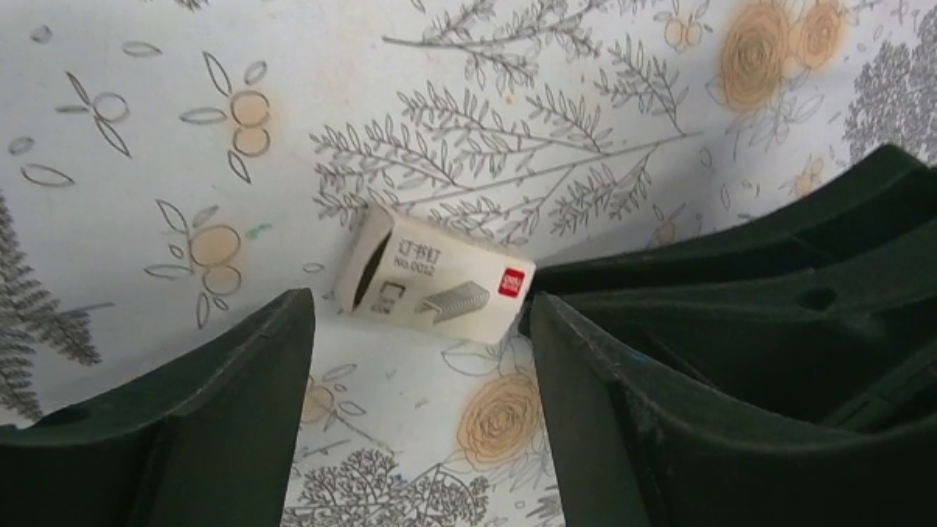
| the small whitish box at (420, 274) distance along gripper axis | 1.7 centimeters |
